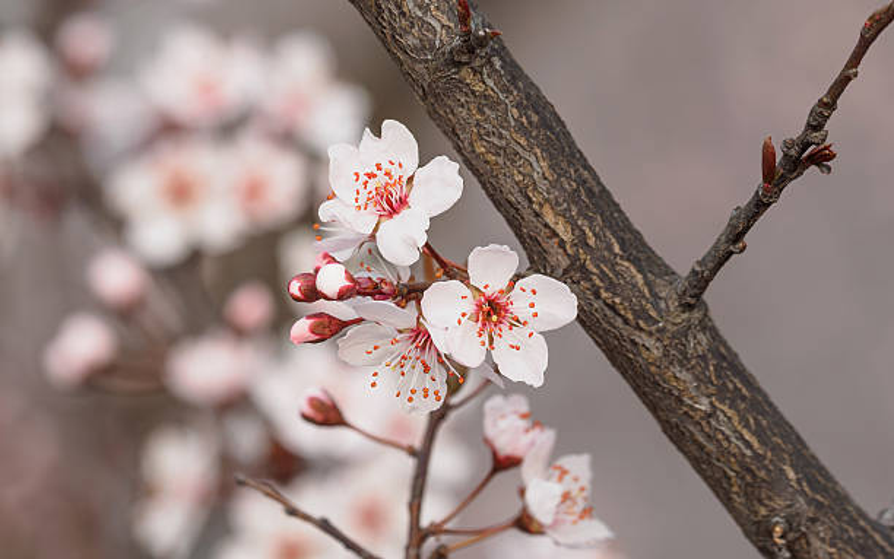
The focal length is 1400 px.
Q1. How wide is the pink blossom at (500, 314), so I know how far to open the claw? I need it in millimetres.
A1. About 21 mm

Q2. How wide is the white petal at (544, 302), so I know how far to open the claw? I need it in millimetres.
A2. About 8 mm

